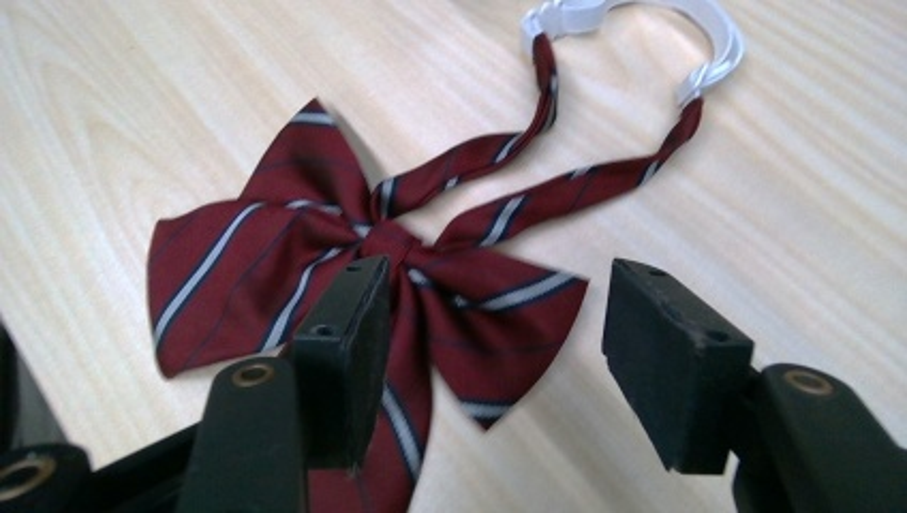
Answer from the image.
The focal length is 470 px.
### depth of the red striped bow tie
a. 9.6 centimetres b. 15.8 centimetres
b

